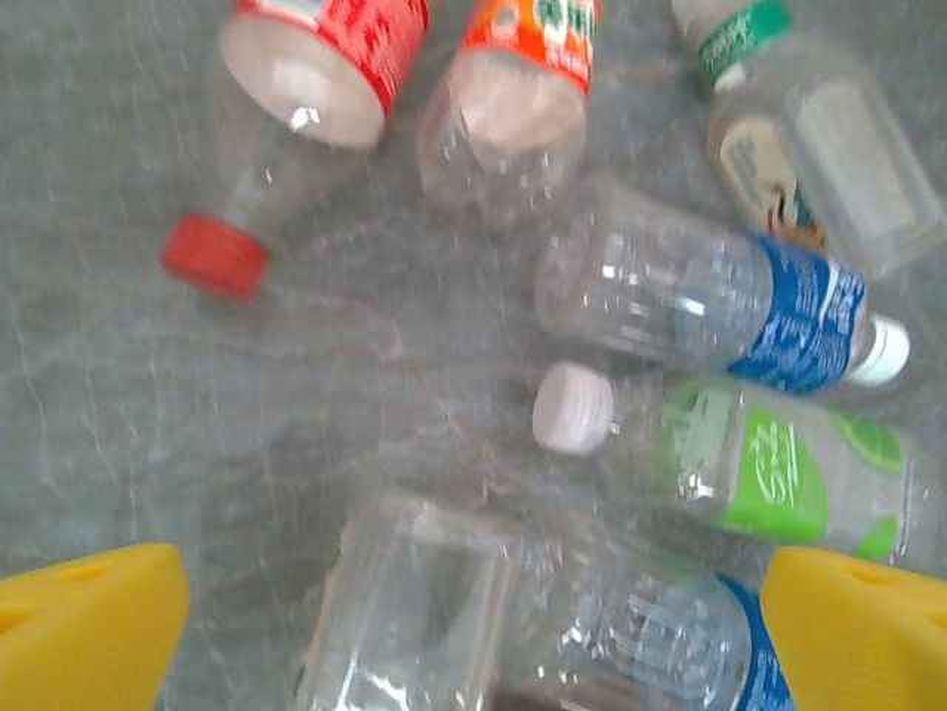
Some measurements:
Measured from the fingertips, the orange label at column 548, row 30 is 193 millimetres away.
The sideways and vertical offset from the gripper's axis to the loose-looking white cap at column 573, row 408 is 35 millimetres to the right and 34 millimetres down.
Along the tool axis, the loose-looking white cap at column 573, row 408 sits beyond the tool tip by 108 millimetres.
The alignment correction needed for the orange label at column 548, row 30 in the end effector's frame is 26 millimetres to the right and 87 millimetres up.
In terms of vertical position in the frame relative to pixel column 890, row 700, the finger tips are further up.
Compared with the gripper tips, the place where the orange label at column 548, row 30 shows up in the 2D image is higher.
